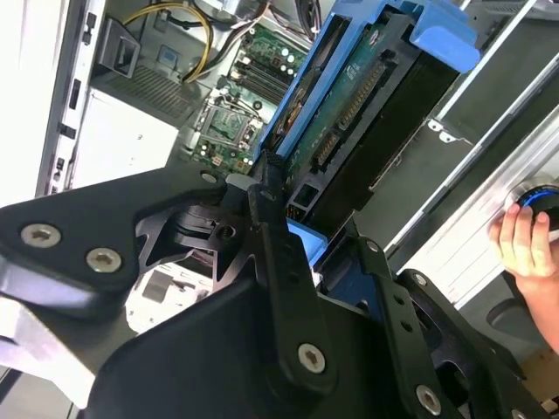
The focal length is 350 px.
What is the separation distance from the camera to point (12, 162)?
0.310 m

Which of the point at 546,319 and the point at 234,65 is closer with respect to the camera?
the point at 234,65

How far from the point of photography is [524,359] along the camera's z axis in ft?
6.348

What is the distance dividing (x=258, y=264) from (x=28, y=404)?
192.2 centimetres

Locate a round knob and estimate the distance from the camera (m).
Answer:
(537, 199), 0.468 m

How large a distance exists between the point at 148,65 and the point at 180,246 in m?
0.373

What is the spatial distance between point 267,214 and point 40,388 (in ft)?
6.000

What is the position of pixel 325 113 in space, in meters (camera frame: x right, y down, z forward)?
(0.017, -0.035, 0.127)

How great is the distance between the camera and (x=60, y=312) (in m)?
0.063

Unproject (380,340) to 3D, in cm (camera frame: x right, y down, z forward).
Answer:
(2.4, 3.1, 8.1)

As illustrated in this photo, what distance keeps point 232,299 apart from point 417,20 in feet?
0.288

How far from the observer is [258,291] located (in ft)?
0.261

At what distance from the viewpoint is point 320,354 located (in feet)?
0.214

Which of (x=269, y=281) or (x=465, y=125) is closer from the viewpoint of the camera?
(x=269, y=281)

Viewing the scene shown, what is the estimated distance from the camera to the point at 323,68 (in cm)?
15.3

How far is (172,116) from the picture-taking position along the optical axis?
12.64 inches

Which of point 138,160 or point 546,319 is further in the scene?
point 546,319

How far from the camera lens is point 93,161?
0.326m
